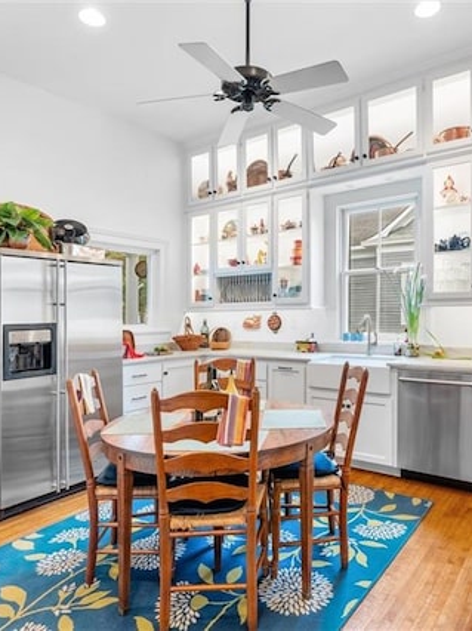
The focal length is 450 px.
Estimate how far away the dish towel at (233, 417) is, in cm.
178.6
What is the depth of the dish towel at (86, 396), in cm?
231.6
